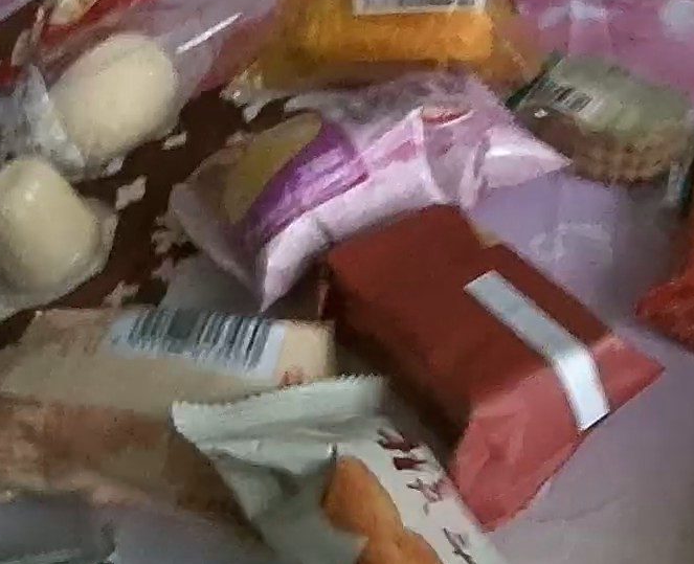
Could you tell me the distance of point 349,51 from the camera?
229 millimetres

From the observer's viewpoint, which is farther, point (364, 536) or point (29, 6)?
point (29, 6)

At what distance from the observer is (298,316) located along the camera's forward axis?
0.561 ft

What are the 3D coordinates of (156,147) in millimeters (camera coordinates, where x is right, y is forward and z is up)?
(-74, 240, 55)

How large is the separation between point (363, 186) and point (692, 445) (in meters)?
0.108

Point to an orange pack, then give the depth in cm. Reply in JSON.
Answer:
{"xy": [388, 15], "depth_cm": 21.6}

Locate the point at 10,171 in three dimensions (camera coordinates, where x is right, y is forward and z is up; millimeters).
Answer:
(-108, 188, 41)

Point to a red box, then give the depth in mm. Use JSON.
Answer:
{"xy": [493, 360], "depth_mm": 134}

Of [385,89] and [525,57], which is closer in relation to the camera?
[385,89]

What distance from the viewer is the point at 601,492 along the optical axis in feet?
0.445

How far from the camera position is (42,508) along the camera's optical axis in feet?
0.486

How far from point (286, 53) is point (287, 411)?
0.164m

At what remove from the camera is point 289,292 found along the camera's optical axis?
17.2 centimetres

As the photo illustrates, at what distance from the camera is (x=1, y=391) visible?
0.133m

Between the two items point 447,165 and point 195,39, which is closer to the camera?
point 447,165

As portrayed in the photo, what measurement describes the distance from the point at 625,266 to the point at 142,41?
0.572 feet

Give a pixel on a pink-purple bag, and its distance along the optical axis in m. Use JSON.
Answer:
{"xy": [336, 182], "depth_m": 0.166}

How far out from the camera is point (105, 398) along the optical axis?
128mm

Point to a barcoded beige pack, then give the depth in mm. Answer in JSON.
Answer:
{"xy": [148, 381], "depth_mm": 129}

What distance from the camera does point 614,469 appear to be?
0.139 m

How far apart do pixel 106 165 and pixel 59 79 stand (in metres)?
0.041
